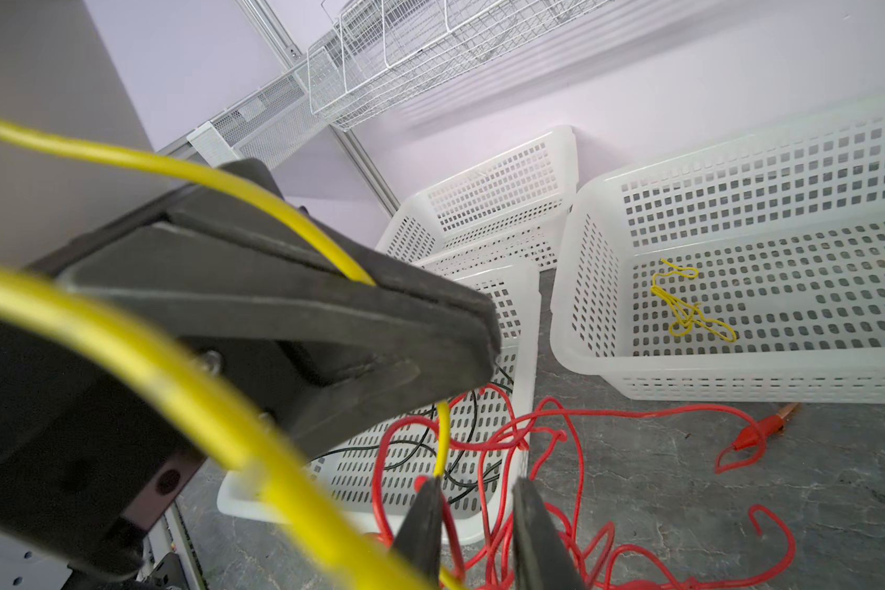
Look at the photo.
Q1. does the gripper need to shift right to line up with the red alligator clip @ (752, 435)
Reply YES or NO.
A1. YES

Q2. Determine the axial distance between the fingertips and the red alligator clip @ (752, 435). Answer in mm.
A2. 137 millimetres

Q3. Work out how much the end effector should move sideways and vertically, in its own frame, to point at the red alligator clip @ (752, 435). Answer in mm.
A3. right by 218 millimetres, down by 127 millimetres

